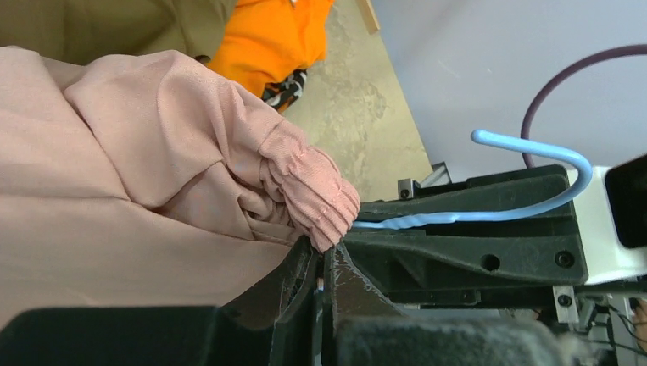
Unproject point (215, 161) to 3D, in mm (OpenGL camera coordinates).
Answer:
(-47, 10, -164)

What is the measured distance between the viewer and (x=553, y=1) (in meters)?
0.59

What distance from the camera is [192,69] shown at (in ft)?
0.52

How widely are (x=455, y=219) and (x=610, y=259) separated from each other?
0.08 m

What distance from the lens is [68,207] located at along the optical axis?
149 millimetres

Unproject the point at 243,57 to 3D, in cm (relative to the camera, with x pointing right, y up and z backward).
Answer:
(-10.0, 15.9, -46.3)

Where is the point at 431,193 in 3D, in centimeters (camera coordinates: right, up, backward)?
(6.6, -0.6, -21.9)

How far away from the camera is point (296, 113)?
594 millimetres

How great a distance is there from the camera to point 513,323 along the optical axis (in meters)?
0.03

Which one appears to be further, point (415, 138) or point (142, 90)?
point (415, 138)

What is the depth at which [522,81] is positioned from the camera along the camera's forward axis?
67.0 centimetres

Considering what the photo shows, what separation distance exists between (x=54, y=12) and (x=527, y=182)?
34.2 centimetres

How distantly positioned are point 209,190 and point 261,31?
0.36 metres

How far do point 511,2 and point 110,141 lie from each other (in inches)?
28.13

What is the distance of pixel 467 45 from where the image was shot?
711 millimetres

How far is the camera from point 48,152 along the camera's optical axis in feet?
0.47

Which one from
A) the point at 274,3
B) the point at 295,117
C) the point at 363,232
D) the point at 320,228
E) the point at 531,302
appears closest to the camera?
the point at 320,228

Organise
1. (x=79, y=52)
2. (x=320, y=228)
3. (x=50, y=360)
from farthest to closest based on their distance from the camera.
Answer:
(x=79, y=52), (x=320, y=228), (x=50, y=360)

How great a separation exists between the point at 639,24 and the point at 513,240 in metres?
0.60

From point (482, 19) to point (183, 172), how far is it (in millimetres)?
704

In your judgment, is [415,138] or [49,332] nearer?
[49,332]

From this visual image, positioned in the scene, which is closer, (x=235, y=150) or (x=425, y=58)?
(x=235, y=150)

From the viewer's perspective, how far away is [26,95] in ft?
0.48
